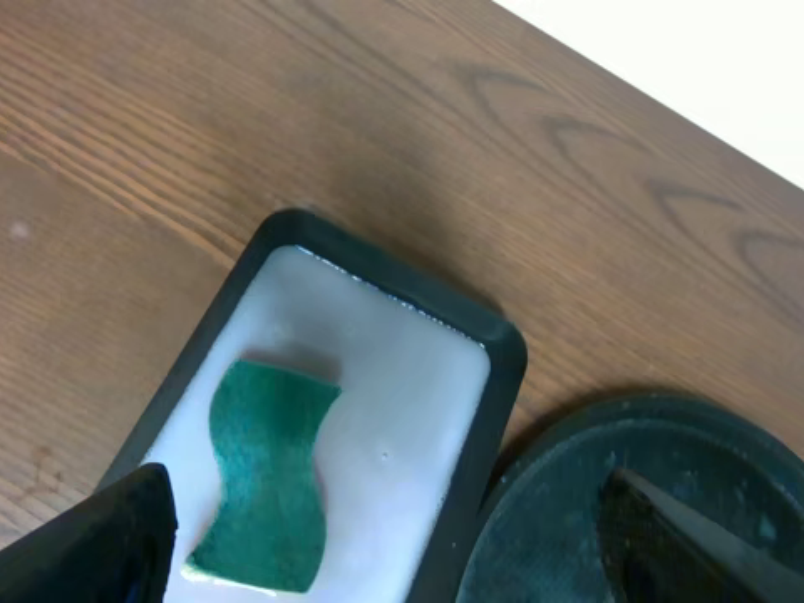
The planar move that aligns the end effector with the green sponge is 2.5in to the left and 6.5in down.
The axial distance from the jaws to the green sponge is 4.9in.
